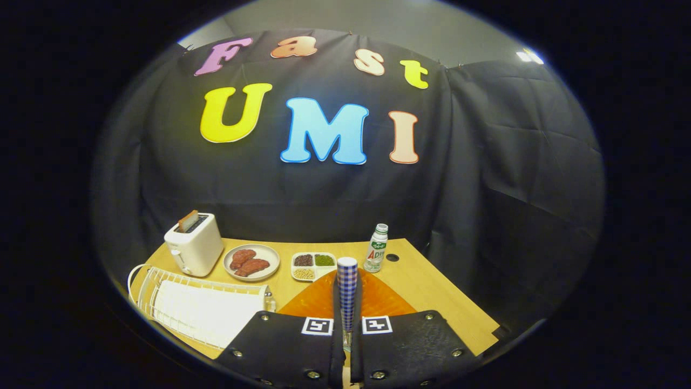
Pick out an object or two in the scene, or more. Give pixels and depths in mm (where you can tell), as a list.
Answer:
- small bottle [376, 248]: 508 mm
- spoon [347, 294]: 99 mm
- wooden table [432, 286]: 465 mm
- orange plate [378, 300]
- small white tray [314, 266]: 530 mm
- grey dish [251, 262]: 479 mm

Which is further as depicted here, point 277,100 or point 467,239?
point 467,239

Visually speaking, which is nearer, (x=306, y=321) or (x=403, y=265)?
(x=306, y=321)

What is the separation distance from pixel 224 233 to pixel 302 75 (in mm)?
826

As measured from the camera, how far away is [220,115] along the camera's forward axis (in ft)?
1.57

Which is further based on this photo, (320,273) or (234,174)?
(234,174)

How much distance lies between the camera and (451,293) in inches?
16.51

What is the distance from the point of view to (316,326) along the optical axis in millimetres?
60

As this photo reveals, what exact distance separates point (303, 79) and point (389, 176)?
63.5 cm

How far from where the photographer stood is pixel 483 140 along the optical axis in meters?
0.65

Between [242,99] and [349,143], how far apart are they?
0.51m

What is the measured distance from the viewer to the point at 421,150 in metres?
0.80

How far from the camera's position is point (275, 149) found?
1.950ft

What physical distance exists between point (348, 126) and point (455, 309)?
83.5cm

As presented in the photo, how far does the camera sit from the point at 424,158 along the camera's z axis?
81.8 centimetres

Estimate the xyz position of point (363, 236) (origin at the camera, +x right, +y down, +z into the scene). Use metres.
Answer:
(0.061, 0.188, 0.805)

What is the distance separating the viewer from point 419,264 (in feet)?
1.98

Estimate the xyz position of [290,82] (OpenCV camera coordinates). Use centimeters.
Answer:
(-24.5, -55.8, 53.4)
